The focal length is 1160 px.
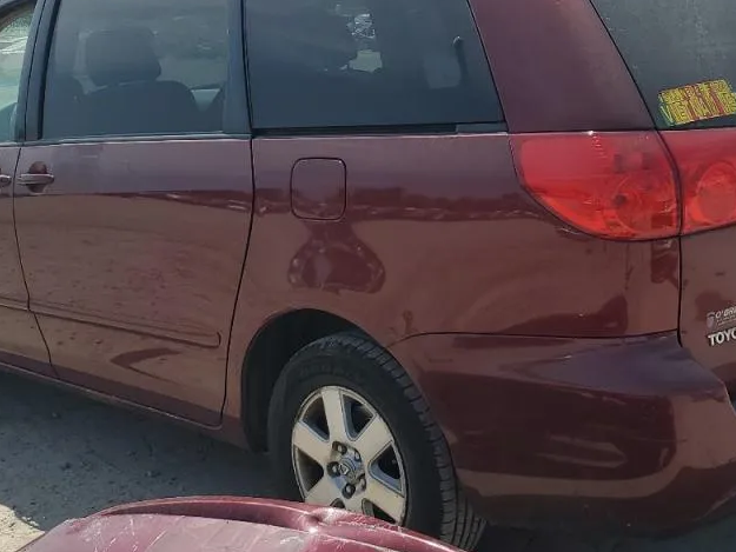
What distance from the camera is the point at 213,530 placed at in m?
2.13

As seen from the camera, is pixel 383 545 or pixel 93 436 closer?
pixel 383 545

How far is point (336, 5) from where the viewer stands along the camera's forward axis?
3.28 m

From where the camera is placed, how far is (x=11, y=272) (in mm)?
4448

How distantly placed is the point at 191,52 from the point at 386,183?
1.07 meters

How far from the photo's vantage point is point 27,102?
4344 millimetres

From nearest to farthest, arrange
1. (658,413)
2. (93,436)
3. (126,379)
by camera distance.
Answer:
(658,413), (126,379), (93,436)

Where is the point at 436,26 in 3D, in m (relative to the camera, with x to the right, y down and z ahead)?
(0.18, -0.65, 2.99)

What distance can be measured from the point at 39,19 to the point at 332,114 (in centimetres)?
171

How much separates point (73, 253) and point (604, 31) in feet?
6.99

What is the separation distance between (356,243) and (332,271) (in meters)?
0.12

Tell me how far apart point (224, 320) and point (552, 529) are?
3.97ft

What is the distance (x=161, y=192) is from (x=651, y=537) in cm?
181

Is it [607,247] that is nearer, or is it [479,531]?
[607,247]

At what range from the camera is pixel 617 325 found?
261 centimetres

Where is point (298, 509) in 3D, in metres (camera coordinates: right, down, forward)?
(-0.13, 0.43, 2.18)

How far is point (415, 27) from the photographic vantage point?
120 inches

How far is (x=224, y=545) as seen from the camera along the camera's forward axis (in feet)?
6.78

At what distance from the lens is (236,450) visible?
4.52 m

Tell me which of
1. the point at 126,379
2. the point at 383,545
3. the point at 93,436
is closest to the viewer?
the point at 383,545

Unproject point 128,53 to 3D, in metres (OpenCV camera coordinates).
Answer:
(-0.81, -0.76, 3.98)

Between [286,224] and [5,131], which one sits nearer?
[286,224]

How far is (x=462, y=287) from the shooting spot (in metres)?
2.83
